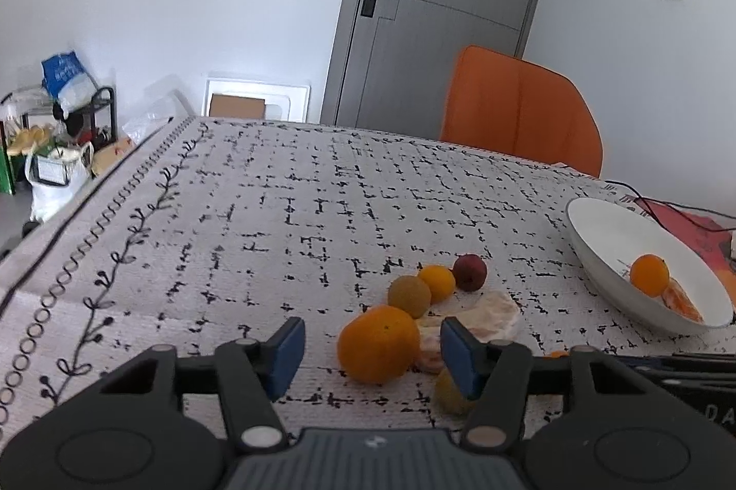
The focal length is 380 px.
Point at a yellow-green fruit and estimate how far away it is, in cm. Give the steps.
Pixel: (408, 293)
Edge pixels: (391, 284), (429, 305)
Span in the image = sqrt((429 - 391)^2 + (305 - 284)^2) = 43 px
Actual span ≈ 2.5 cm
Depth = focal length * actual span / span in the image = 380 * 2.5 / 43 = 22.1 cm
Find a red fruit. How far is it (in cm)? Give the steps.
Pixel: (468, 270)
Edge pixels: (464, 254), (476, 290)
Span in the image = sqrt((476 - 464)^2 + (290 - 254)^2) = 38 px
Actual span ≈ 2.5 cm
Depth = focal length * actual span / span in the image = 380 * 2.5 / 38 = 25.0 cm
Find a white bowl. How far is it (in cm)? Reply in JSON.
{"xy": [609, 235], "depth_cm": 35.1}
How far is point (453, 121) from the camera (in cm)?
68.8
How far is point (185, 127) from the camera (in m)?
0.399
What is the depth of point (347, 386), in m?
0.171
